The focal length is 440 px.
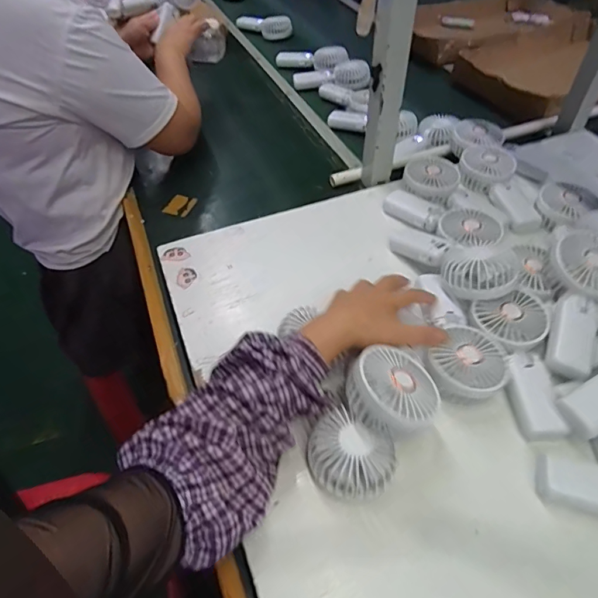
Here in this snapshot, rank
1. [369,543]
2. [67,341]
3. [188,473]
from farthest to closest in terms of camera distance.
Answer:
[67,341], [369,543], [188,473]

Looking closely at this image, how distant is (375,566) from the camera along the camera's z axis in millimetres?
391

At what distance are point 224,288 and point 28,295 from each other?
5.326 feet

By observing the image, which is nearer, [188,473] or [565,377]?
[188,473]

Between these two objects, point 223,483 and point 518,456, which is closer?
point 223,483

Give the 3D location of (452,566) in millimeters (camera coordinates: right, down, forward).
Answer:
(135, 234, 388)

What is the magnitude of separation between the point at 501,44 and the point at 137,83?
3.327ft

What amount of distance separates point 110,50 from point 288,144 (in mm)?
366

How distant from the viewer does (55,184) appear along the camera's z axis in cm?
73.6

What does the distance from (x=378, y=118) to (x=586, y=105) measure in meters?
0.486

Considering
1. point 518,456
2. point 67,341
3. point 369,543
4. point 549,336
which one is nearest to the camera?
point 369,543

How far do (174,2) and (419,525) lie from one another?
115.5 centimetres

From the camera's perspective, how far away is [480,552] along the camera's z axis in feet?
1.293

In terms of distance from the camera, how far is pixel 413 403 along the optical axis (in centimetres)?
40.2

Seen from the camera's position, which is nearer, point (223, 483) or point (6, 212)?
point (223, 483)

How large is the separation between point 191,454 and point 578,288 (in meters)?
0.466

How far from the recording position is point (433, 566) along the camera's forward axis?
388mm

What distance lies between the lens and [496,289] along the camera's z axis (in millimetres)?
516

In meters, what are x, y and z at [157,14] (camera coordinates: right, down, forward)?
(-0.322, -0.644, 1.004)

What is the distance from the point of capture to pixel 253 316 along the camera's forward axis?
0.581 meters

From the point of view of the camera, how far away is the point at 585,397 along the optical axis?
1.454ft

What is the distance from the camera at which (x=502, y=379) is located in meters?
0.463

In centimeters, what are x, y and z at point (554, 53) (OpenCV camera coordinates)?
(71.1, -68.3, 123.3)
